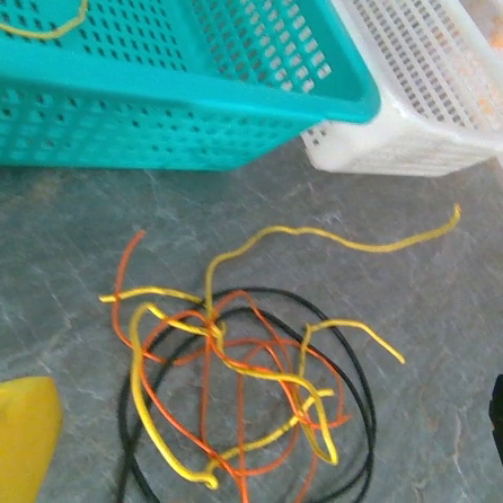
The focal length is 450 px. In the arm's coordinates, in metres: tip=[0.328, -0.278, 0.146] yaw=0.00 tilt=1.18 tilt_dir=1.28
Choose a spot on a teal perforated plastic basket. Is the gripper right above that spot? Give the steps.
Teal perforated plastic basket: pixel (199, 63)
Going straight down, the gripper lands at: (93, 474)
Offset right in the image ~ 0.010 m
Offset up in the image ~ 0.283 m
Image right, in the arm's axes = (cos(yaw), sin(yaw)) = (cos(0.00), sin(0.00)) = (1.000, 0.000)
Image up, in the arm's axes = (-sin(yaw), cos(yaw)) = (0.000, 1.000)
Move = offset right * image right + offset up * image up = 0.010 * (1.000, 0.000) + 0.283 * (0.000, 1.000) = (0.010, 0.283) m
Target = tip + move = (0.328, -0.278) + (0.010, 0.283) = (0.338, 0.005) m
Length of the move = sqrt(0.010**2 + 0.283**2) = 0.283 m
Lined up (within 0.02 m)? 0.283 >= 0.02, so no
